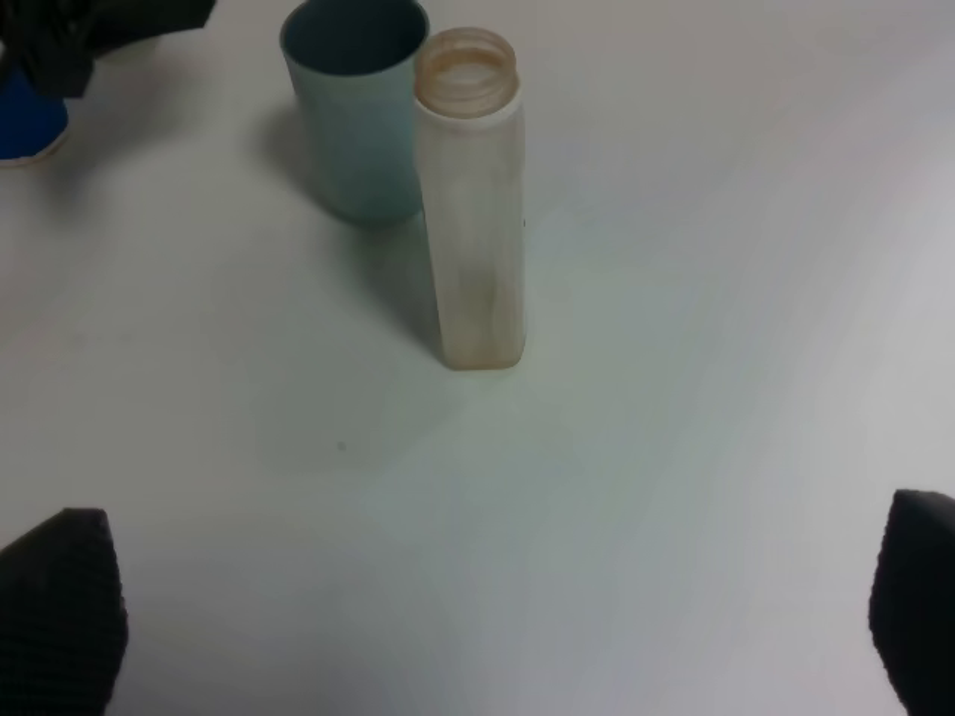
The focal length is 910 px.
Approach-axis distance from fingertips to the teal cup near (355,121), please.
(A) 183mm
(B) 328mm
(B)
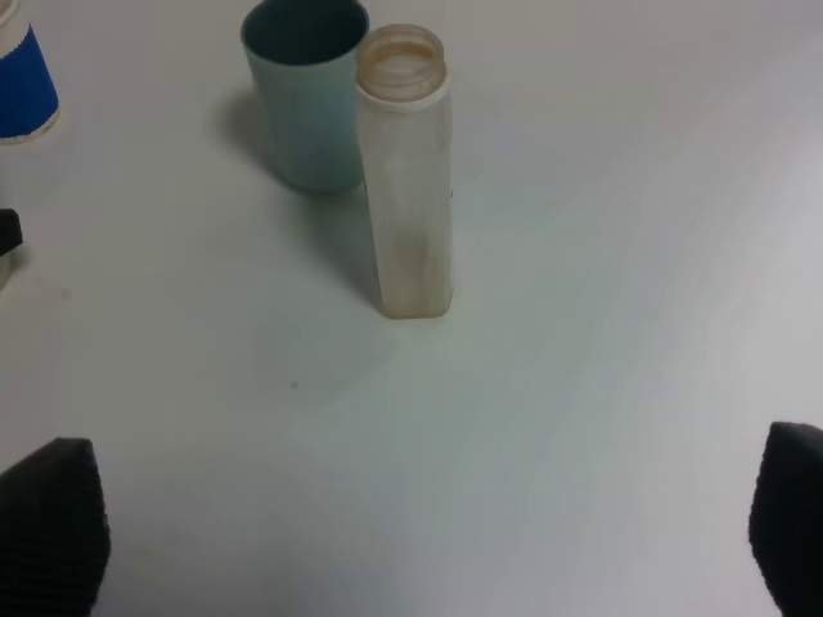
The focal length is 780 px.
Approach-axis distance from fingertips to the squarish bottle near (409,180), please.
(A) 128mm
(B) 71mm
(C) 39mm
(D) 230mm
(D)
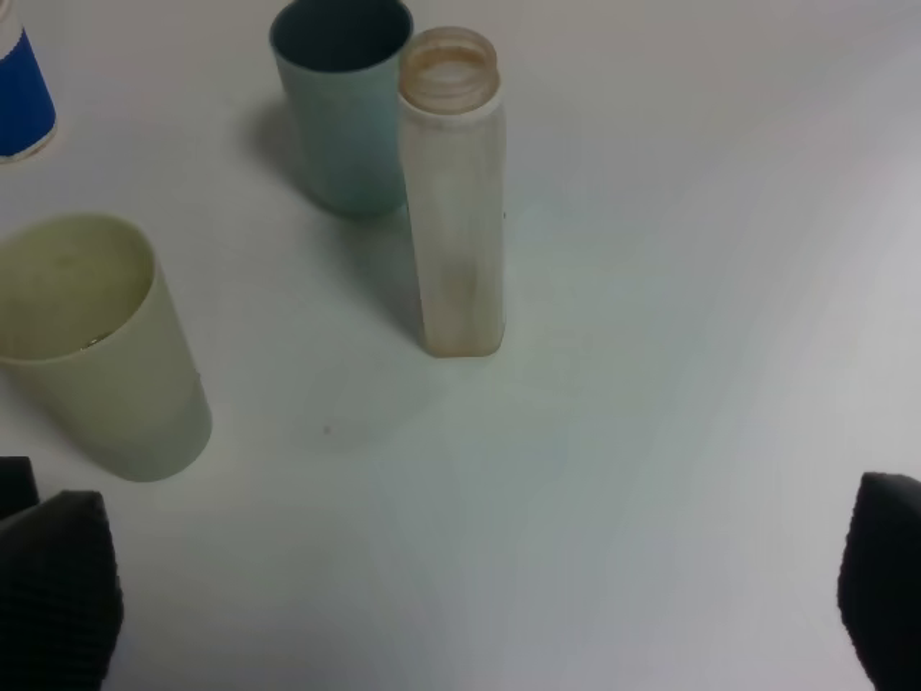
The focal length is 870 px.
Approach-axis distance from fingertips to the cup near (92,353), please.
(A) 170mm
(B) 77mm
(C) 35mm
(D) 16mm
(A)
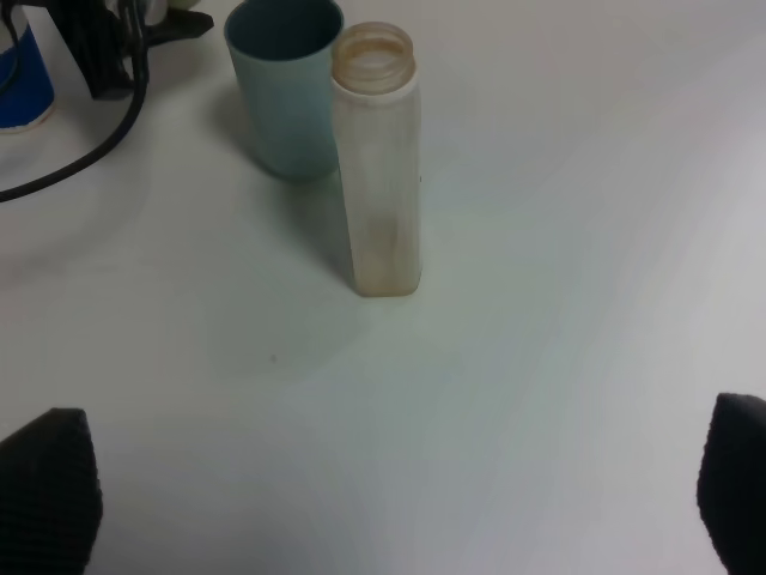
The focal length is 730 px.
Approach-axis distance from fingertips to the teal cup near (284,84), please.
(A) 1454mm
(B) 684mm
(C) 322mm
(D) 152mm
(C)
